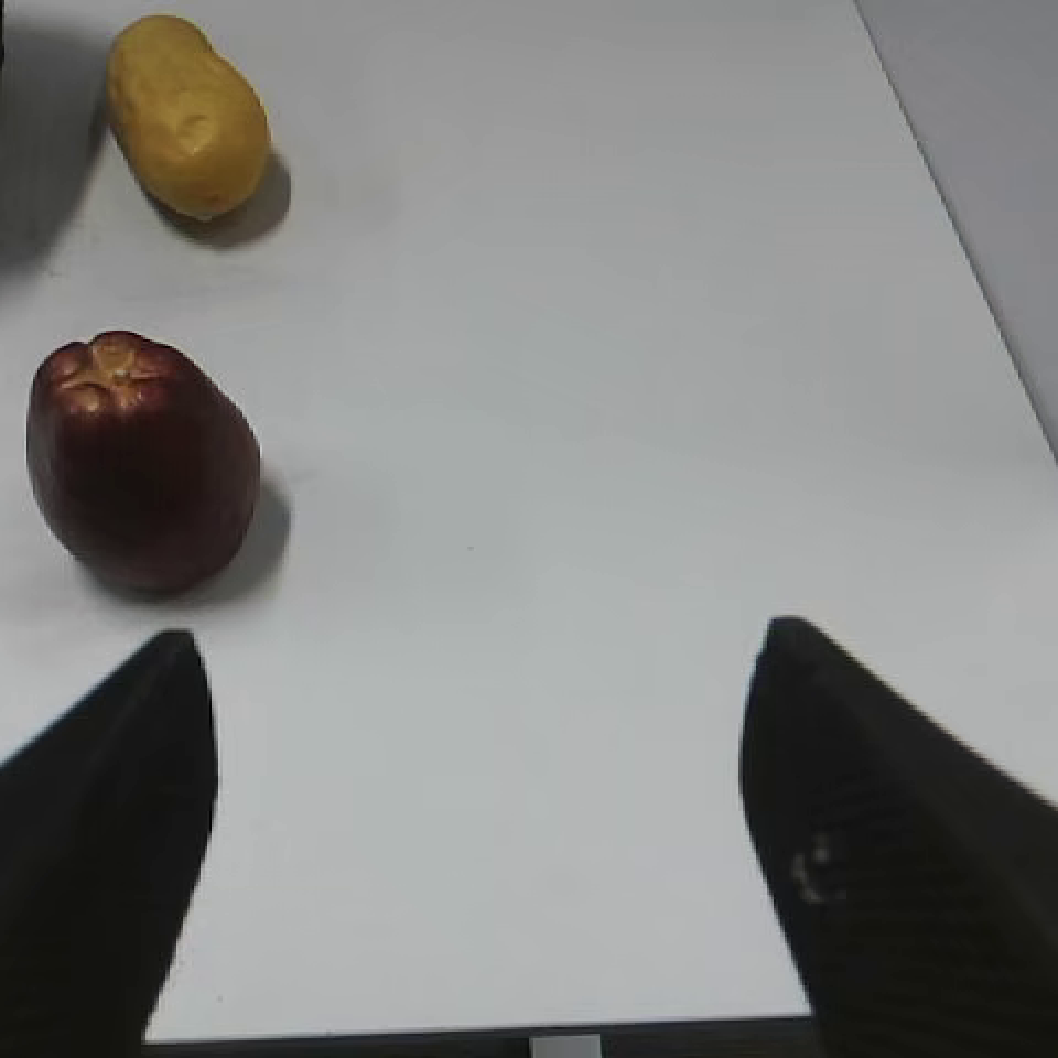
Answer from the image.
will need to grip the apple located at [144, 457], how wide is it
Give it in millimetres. Around 85 mm, I'd say.
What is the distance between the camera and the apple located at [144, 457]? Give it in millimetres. 328 mm from the camera.
